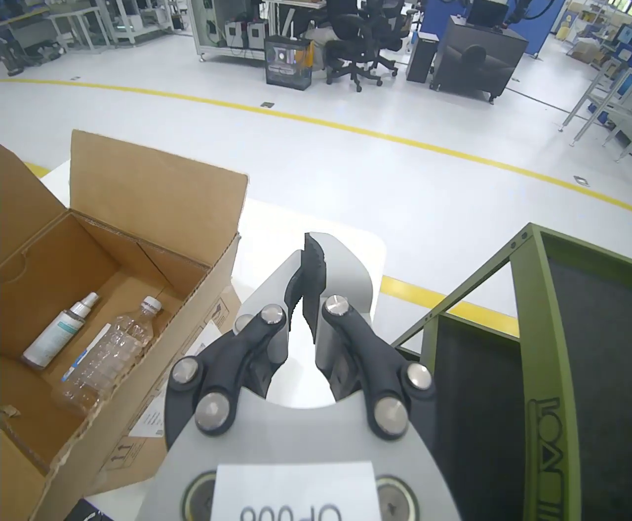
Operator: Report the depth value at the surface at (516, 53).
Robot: 2.14 meters
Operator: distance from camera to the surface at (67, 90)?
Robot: 2.53 meters
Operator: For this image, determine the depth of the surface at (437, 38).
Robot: 2.54 meters
